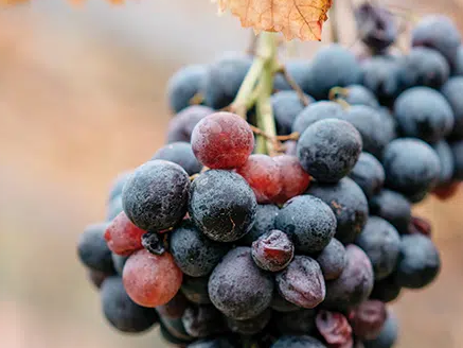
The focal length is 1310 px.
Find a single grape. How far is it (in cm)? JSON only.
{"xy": [241, 285], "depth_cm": 29.8}
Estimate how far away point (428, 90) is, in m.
0.354
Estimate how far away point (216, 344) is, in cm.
32.4
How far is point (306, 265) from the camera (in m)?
0.303
